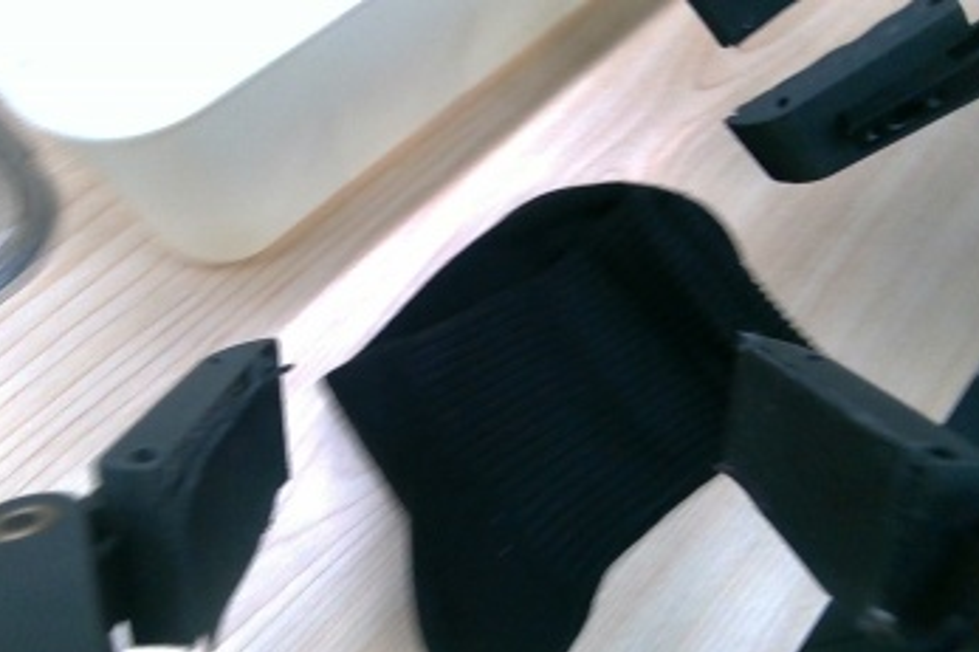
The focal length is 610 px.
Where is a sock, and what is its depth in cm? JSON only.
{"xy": [531, 396], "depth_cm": 17.6}
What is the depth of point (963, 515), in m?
0.064
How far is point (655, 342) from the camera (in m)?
0.184
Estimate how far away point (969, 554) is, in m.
0.064
